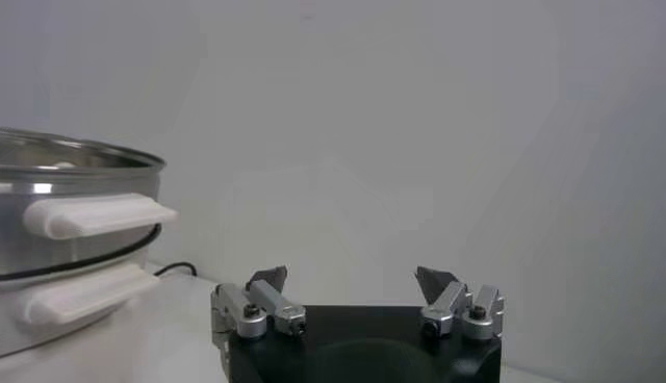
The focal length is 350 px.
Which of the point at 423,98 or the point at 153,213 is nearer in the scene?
the point at 153,213

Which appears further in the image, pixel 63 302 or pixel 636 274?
pixel 636 274

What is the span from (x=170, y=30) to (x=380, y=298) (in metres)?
0.585

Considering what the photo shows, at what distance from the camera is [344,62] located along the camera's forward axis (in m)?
0.537

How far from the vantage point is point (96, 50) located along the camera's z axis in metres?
0.645

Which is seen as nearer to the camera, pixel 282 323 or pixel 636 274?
pixel 282 323

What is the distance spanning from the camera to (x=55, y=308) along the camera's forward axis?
0.219 metres

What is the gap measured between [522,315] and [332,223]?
0.309m

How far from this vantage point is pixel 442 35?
48.6 cm

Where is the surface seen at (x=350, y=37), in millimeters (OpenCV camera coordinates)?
(21, -243, 531)

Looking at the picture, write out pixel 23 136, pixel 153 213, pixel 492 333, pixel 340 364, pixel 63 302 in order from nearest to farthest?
1. pixel 340 364
2. pixel 492 333
3. pixel 63 302
4. pixel 153 213
5. pixel 23 136

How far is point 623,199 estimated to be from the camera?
443 millimetres

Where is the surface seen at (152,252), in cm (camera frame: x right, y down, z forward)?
(-35.2, 10.8, 65.5)

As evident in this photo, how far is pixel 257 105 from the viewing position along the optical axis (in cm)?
57.9

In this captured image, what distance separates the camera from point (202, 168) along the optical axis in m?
0.612

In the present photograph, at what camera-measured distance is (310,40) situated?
54.9 centimetres

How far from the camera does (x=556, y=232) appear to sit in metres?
0.468

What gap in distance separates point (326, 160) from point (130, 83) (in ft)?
1.322

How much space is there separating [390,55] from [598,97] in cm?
27.8

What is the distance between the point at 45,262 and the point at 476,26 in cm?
53.7

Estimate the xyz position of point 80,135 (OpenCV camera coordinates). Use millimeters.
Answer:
(-501, -117, 669)

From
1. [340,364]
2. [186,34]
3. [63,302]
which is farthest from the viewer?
[186,34]

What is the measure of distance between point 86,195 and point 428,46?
451 millimetres
